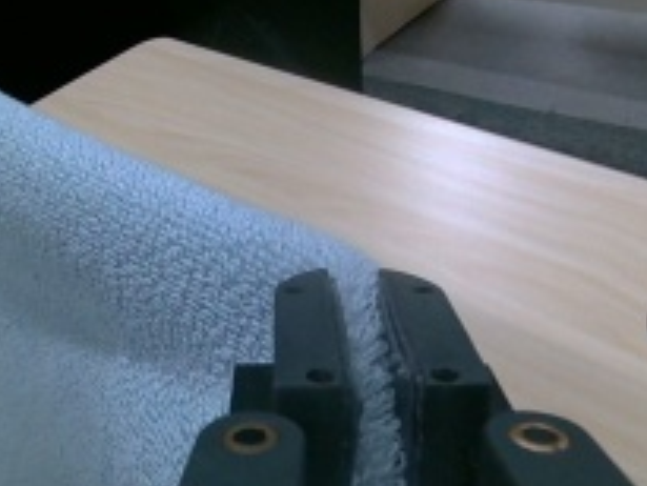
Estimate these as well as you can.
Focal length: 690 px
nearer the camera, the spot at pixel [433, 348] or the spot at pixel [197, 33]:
The spot at pixel [433, 348].
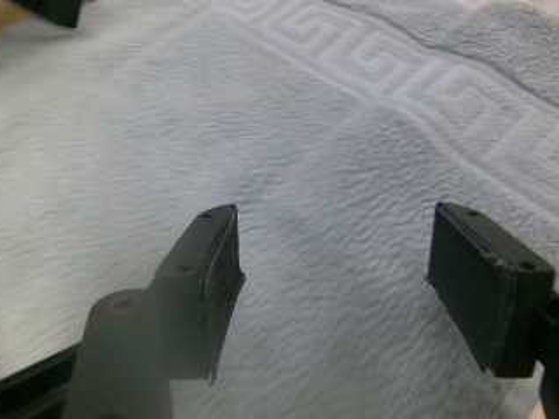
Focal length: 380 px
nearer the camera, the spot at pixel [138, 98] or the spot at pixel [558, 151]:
The spot at pixel [558, 151].
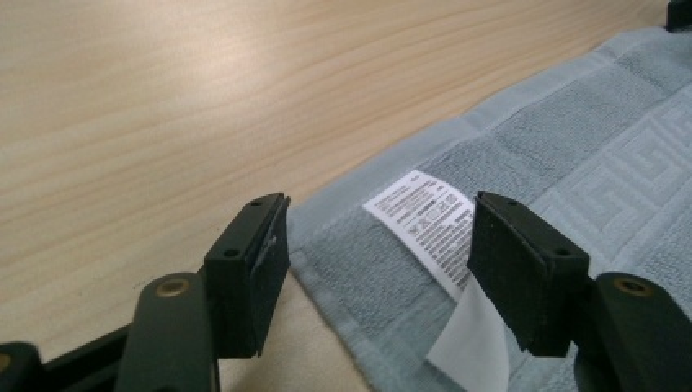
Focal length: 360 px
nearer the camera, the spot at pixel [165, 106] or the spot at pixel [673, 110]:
The spot at pixel [165, 106].
